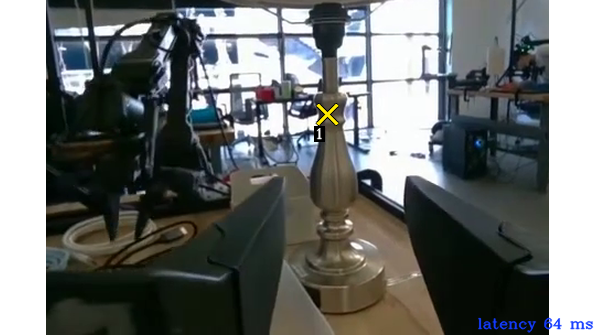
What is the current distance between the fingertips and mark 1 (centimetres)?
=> 31.4 cm
